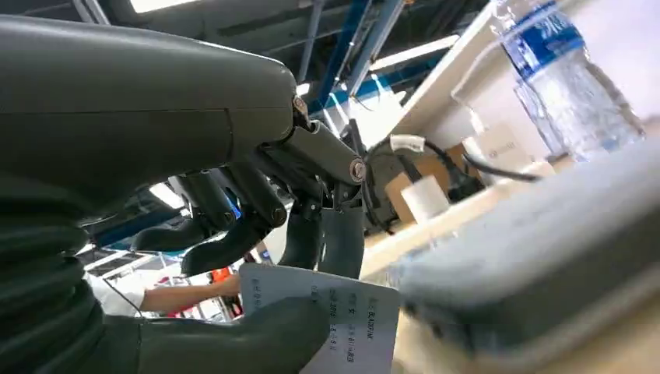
Prompt: Who's closer to the camera, the spot at [356, 104] or the spot at [537, 65]?
Response: The spot at [537, 65]

Prompt: the depth at the spot at [602, 102]?
Response: 32 cm

Prompt: Depth reading at the spot at [324, 114]?
Response: 500 cm

Prompt: In this picture, how far from the camera is the spot at [600, 298]?
Response: 8 cm

Prompt: Tell me the distance from the viewpoint to the spot at [625, 23].
Response: 49 cm

Prompt: How distant is the spot at [324, 114] from the spot at [625, 23]?
Response: 462 cm

Prompt: Tell me the distance from the viewpoint to the spot at [616, 293].
Response: 8 cm

